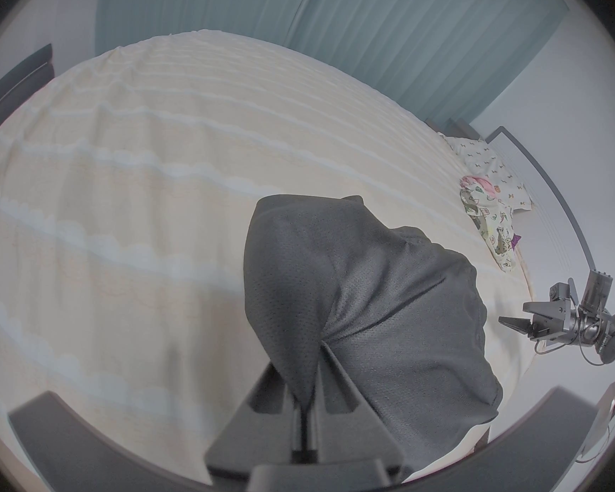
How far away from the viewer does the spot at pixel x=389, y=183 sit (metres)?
Looks like 0.249 metres.
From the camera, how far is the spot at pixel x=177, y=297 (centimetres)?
8.6 centimetres or so.
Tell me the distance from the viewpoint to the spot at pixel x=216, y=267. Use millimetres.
The depth is 103 millimetres.
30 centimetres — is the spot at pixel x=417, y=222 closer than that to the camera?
Yes.
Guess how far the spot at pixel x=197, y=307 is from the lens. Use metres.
Around 0.089 metres.
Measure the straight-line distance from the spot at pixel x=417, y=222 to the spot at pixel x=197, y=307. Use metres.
roughly 0.267 metres
